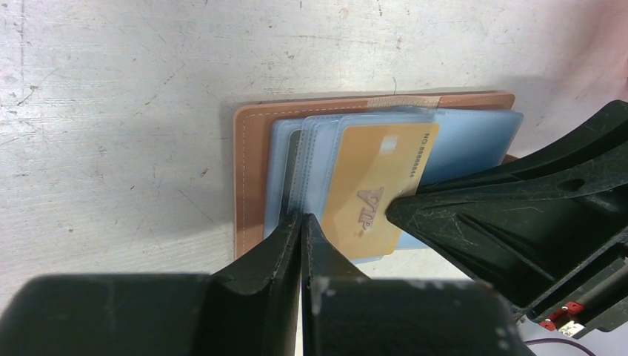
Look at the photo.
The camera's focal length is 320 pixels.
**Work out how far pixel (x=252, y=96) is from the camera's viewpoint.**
Roughly 12.1 cm.

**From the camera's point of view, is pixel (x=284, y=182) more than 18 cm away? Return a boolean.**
False

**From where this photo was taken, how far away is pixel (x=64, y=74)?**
Roughly 9.2 cm.

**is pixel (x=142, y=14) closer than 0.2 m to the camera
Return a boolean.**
True

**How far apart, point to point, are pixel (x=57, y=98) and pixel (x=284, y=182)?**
Roughly 8.2 cm.

